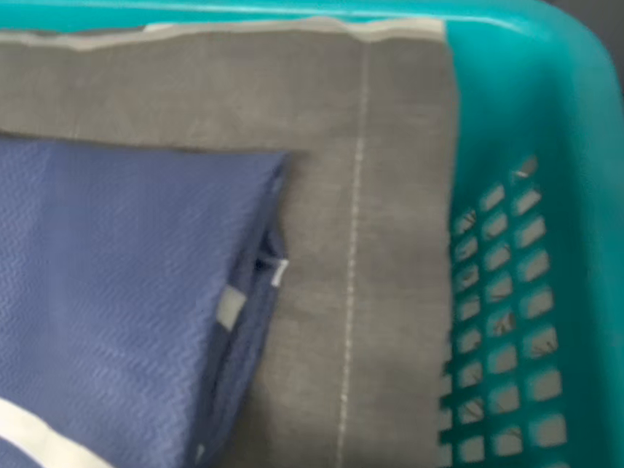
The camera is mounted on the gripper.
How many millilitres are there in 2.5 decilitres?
There are 250 millilitres in 2.5 decilitres.
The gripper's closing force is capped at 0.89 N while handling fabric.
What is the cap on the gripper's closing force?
The gripper's closing force is capped at 0.89 N.
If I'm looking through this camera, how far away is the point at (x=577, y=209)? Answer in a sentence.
The depth is 142 mm.
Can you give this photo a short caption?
Folded fabrics in a teal plastic basket
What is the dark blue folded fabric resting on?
A grey cloth
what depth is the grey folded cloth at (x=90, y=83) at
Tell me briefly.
Estimated at 138 mm.
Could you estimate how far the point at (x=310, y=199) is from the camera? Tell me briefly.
Estimated at 129 mm.
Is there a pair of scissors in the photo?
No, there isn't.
